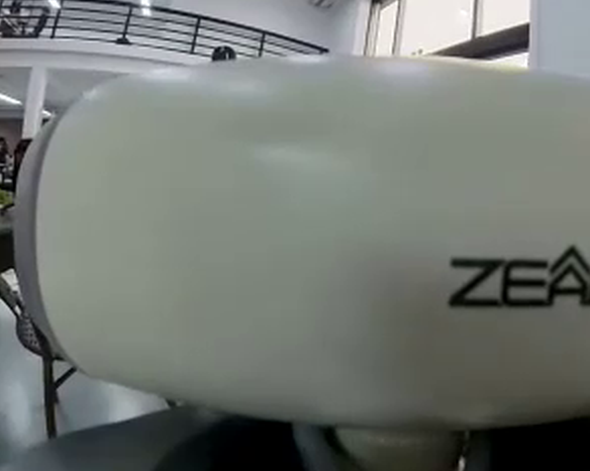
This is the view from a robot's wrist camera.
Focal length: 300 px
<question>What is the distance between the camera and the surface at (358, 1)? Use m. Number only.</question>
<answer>5.04</answer>
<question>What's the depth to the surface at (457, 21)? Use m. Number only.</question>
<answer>3.36</answer>
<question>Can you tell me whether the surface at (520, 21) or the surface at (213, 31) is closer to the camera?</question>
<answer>surface at (520, 21)</answer>
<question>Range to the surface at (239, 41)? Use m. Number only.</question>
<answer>5.59</answer>
